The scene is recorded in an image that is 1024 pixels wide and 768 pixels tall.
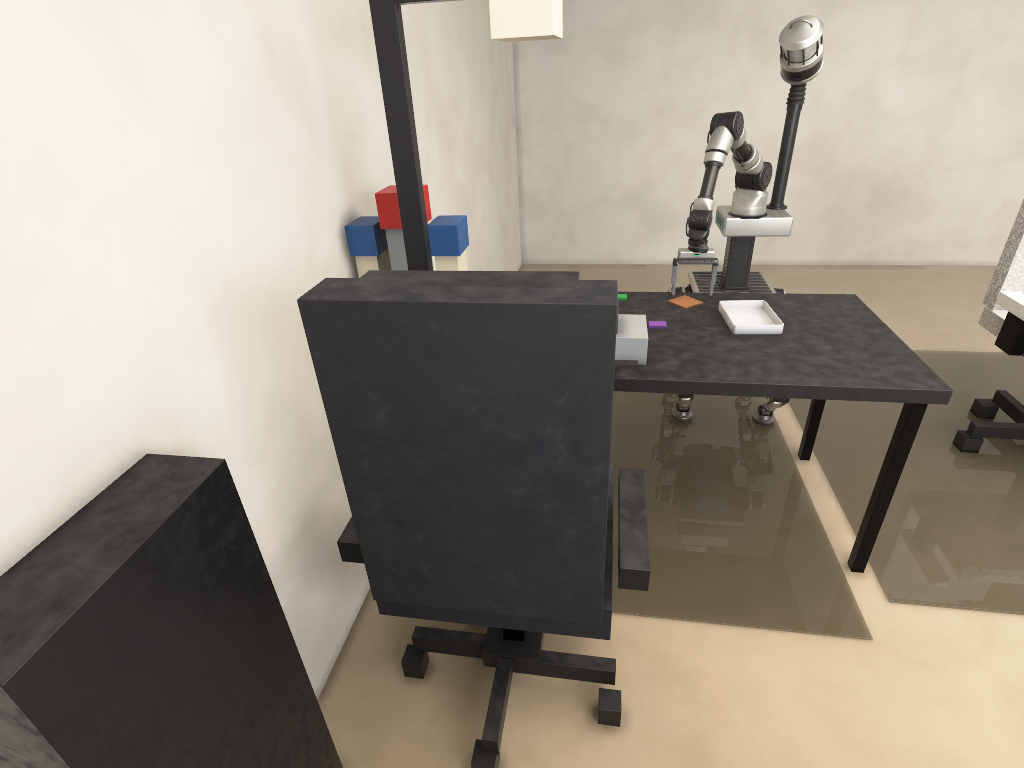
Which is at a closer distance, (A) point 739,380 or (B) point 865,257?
(A) point 739,380

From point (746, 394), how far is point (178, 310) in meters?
1.42

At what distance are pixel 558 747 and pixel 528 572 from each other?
71.6 centimetres

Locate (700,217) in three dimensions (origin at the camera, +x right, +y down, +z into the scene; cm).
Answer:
(67.1, -59.3, 197.5)

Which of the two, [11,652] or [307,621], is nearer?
[11,652]

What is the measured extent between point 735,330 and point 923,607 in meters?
1.05

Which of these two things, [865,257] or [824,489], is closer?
[824,489]

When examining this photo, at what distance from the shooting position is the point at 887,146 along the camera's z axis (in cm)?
409.3

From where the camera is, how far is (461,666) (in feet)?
5.45

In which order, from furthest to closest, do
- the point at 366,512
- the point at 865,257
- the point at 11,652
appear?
the point at 865,257 > the point at 366,512 > the point at 11,652

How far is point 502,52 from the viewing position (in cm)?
380.2

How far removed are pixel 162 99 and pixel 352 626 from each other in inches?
60.33

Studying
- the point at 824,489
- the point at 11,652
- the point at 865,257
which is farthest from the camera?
the point at 865,257

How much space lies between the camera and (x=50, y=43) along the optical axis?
0.77 metres

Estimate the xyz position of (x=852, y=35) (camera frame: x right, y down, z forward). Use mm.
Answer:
(2335, -2390, 3804)

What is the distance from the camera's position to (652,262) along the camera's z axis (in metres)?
4.80

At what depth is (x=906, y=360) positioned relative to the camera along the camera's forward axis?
164.0 centimetres

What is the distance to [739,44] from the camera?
393.1cm

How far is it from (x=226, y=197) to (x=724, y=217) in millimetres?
1945

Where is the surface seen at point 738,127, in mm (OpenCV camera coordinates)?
(806, -913, 1974)

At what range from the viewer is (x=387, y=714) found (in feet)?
5.08

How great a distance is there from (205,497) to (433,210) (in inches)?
72.35

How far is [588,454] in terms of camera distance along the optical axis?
0.90 metres
